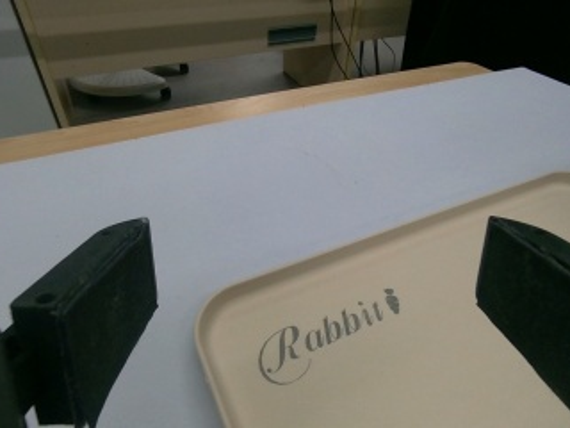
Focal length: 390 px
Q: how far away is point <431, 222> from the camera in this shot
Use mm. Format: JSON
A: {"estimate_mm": 306}
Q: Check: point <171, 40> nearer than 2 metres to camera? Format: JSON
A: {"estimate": true}
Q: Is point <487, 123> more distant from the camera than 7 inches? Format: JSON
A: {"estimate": true}
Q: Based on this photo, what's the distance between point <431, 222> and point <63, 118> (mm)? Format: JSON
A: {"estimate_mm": 1289}
